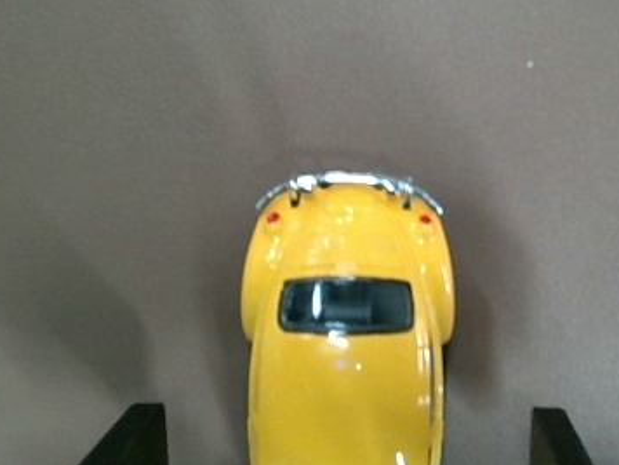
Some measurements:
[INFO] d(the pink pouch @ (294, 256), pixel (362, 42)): No pink pouch visible.
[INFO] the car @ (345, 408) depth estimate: 13.6cm.
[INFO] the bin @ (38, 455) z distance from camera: No bin visible.
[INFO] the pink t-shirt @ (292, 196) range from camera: Not in frame.
